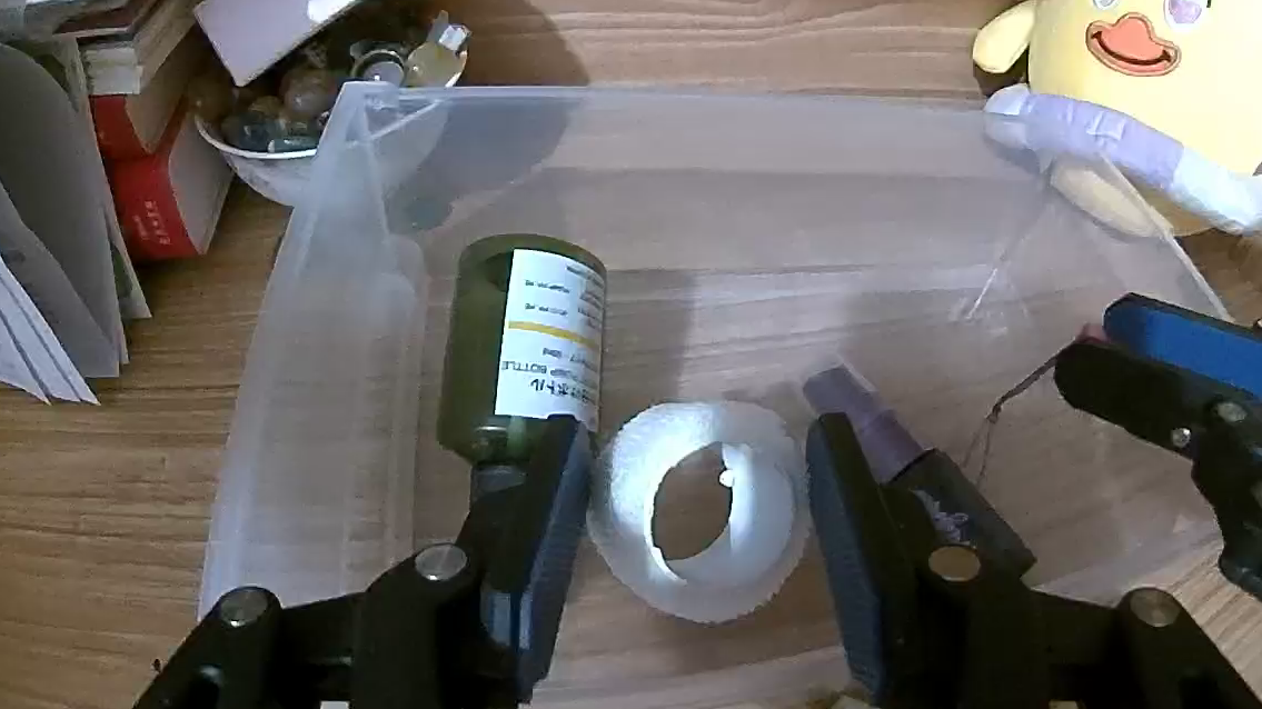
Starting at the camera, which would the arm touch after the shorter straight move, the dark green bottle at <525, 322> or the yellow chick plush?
the dark green bottle
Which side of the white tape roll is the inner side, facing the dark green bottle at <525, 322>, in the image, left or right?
left
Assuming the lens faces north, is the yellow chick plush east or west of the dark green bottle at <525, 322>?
east
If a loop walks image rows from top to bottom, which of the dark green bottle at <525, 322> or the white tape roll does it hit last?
the white tape roll
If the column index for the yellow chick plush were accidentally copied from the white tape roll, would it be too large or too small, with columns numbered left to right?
too small
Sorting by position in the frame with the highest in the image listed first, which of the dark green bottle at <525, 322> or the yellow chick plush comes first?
the yellow chick plush
